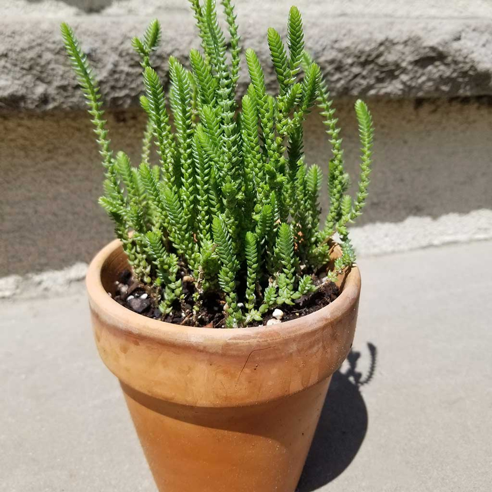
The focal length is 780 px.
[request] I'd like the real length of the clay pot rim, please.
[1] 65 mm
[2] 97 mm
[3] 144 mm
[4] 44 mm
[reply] 2
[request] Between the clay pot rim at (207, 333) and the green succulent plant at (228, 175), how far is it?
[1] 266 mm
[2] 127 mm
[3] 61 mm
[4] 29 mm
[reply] 3
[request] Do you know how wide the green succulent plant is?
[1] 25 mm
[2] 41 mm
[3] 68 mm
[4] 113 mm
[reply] 4
